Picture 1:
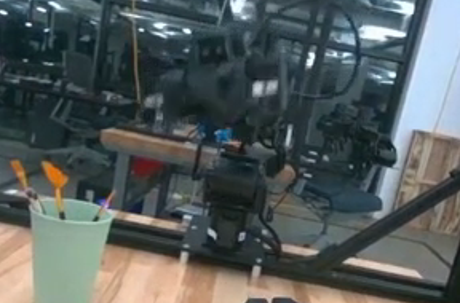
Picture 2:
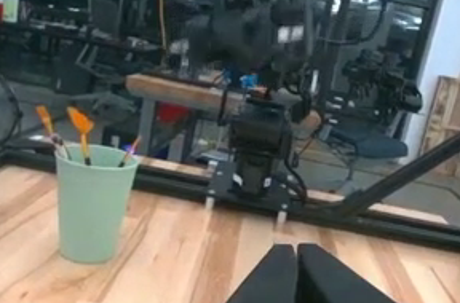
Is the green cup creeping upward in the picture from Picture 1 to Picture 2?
yes

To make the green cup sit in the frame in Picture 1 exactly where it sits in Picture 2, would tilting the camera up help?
no

